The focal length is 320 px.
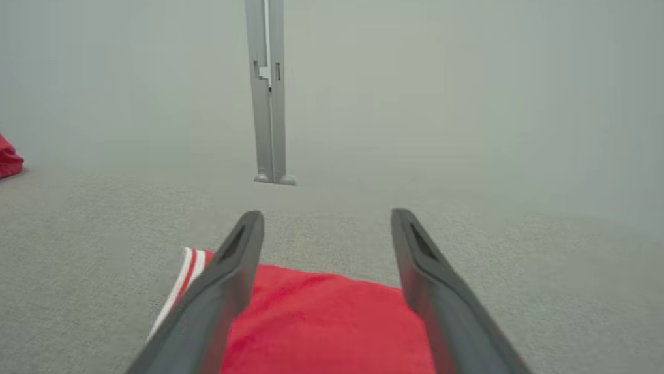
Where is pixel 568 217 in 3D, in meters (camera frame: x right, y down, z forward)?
(0.322, 0.041, 0.448)

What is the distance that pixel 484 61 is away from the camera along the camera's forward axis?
63.2cm

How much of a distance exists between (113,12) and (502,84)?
0.833m

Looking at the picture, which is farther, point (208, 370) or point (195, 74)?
point (195, 74)

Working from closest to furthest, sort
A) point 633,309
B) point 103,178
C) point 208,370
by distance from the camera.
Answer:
point 208,370 → point 633,309 → point 103,178

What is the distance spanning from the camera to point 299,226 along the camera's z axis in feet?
1.188

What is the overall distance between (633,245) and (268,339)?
45.4cm

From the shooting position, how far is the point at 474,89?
656mm

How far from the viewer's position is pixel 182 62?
707 millimetres

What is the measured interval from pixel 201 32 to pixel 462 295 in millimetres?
760

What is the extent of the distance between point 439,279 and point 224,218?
0.324 m

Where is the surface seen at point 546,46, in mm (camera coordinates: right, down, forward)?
(394, -259, 606)

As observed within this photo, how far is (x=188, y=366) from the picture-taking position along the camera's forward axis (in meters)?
0.057

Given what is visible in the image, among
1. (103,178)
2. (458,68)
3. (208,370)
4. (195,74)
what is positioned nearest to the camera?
(208,370)

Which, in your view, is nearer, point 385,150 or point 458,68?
point 458,68

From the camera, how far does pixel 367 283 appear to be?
231 mm

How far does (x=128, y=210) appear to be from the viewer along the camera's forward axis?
14.60 inches

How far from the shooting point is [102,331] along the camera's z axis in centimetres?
22.4

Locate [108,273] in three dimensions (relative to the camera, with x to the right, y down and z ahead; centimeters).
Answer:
(-20.2, 7.8, 27.6)

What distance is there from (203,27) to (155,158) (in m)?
0.365

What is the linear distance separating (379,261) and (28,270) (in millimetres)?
330

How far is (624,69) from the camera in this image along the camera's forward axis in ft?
1.982

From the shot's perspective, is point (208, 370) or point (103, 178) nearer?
point (208, 370)
